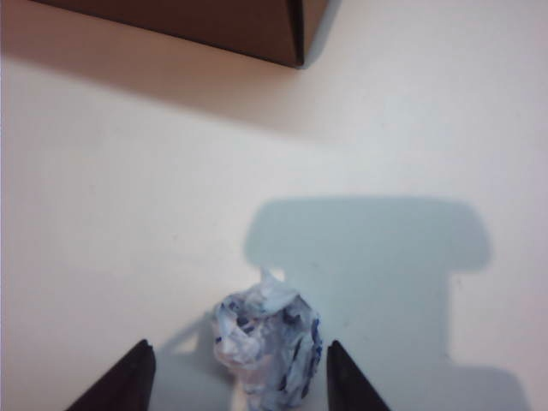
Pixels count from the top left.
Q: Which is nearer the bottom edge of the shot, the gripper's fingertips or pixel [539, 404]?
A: Pixel [539, 404]
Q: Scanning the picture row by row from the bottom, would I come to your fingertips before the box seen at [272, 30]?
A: Yes
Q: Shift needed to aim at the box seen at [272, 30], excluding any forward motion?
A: Right: 0.2 inches; up: 2.4 inches
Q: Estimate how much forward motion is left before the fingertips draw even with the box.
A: ~3.6 inches
